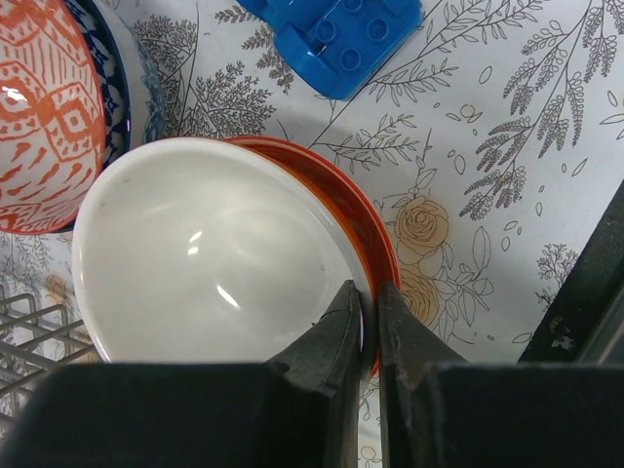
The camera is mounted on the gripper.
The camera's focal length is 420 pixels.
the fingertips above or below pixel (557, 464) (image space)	Above
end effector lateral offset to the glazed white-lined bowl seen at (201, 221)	0.07 meters to the left
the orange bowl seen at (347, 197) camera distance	0.15 meters
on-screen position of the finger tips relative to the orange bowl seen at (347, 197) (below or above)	Below
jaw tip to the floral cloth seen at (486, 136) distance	0.09 meters
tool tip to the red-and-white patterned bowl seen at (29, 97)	0.21 meters
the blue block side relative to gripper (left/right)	Left
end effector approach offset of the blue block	0.09 meters
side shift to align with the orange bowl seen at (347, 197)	0.01 meters to the left
